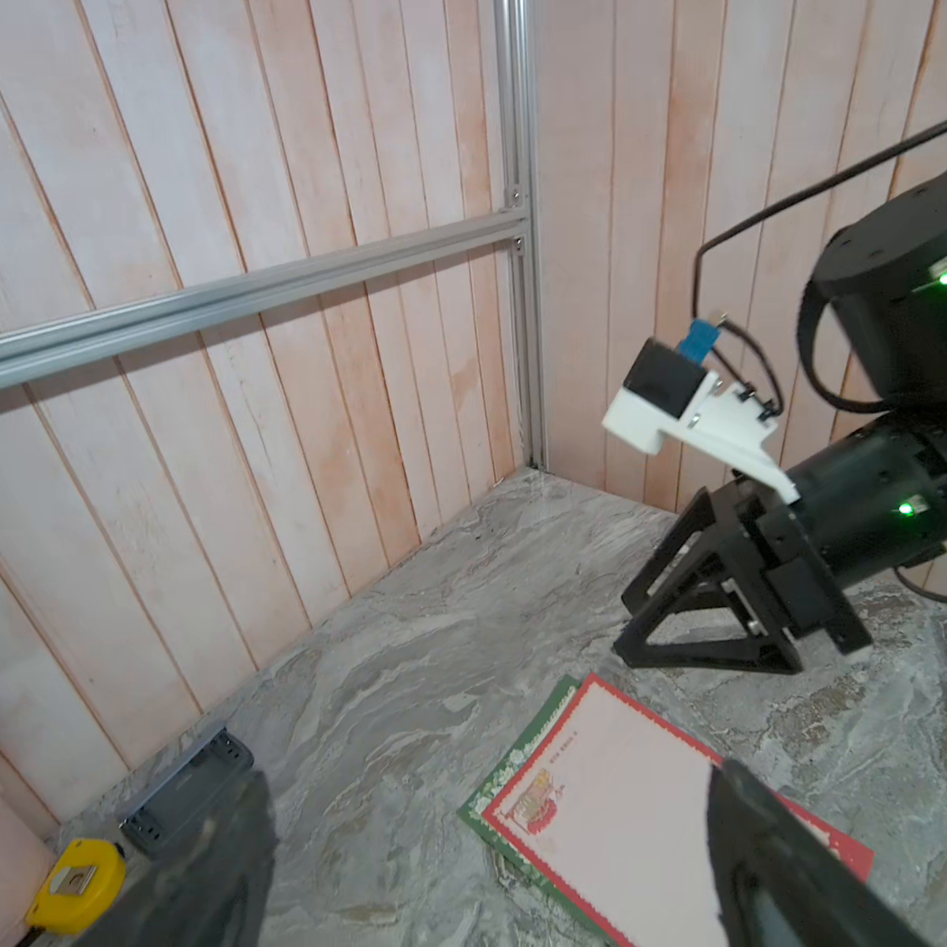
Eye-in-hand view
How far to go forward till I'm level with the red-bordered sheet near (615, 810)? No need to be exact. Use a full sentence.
Looking down the gripper's axis, the fingertips are behind the red-bordered sheet near (615, 810) by 21 cm.

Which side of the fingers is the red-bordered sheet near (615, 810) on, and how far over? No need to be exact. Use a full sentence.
To line the gripper up with the red-bordered sheet near (615, 810), it needs to move 10 cm to the right.

